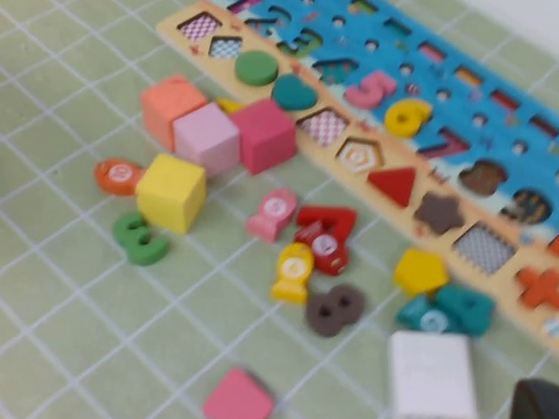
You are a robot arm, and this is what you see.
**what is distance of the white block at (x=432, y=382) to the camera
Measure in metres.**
approximately 0.401 metres

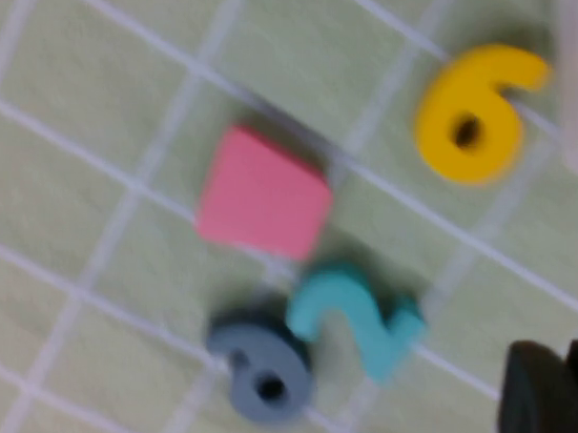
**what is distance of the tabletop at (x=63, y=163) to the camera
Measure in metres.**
approximately 0.205 metres

